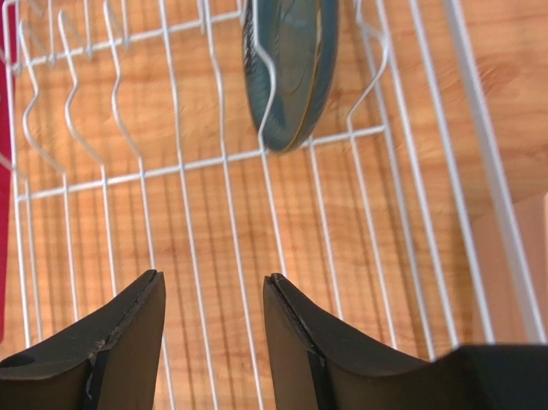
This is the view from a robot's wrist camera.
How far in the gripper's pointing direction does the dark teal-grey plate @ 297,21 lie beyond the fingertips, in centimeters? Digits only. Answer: 14.5
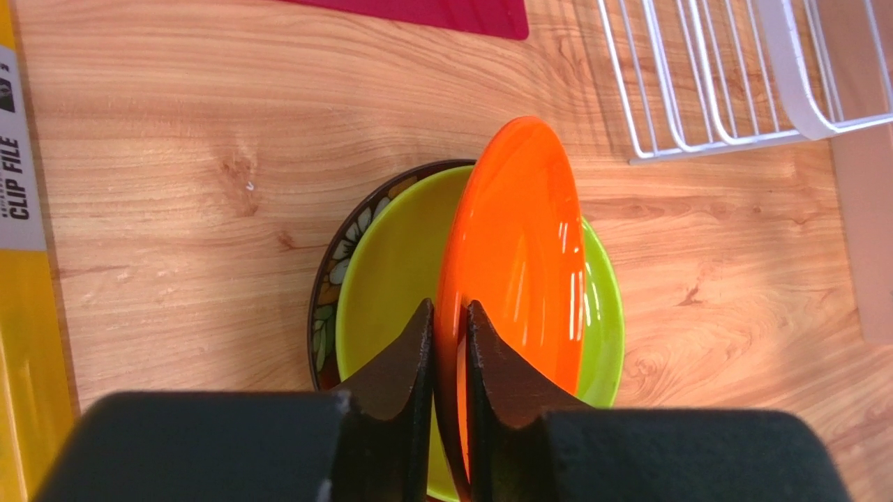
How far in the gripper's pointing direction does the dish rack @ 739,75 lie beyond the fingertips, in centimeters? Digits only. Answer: 26.6
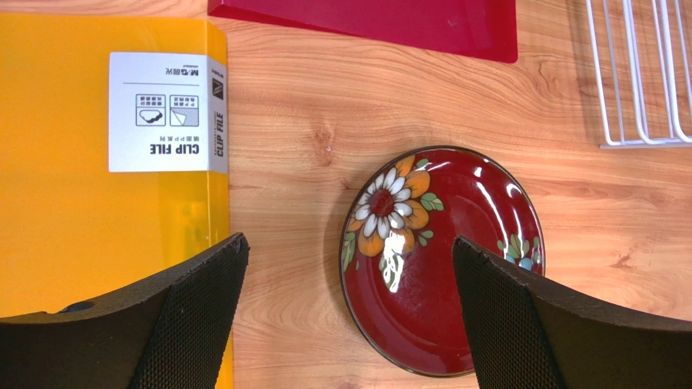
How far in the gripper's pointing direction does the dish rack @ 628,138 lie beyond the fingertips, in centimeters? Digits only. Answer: 16.9
